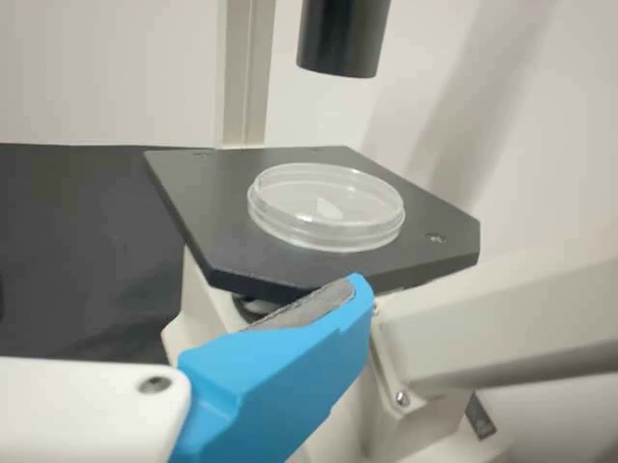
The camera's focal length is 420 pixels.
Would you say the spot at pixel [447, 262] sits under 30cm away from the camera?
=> Yes.
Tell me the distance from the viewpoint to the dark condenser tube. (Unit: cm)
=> 21.3cm.
